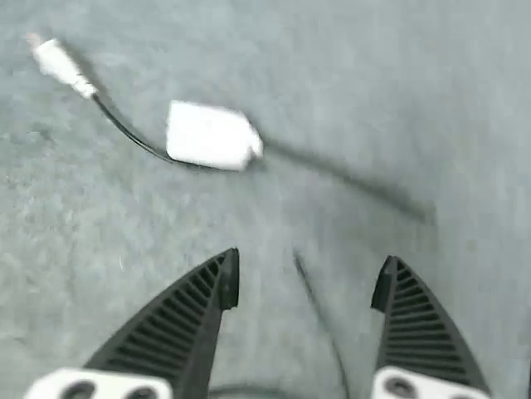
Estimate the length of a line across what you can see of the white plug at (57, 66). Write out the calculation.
Real size ≈ 1.8 cm
Endpoints: (49, 74), (70, 56)
Apparent size = sqrt((70 - 49)^2 + (74 - 56)^2) = 28 px
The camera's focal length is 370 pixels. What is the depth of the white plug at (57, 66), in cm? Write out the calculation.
Distance from the camera = focal length * real size / apparent size = 370 * 1.8 / 28 = 23.8 cm
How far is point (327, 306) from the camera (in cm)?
24.5
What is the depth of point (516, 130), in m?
0.28
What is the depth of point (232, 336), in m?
0.23
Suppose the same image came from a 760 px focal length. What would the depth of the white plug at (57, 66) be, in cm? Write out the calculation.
Distance from the camera = focal length * real size / apparent size = 760 * 1.8 / 28 = 48.9 cm
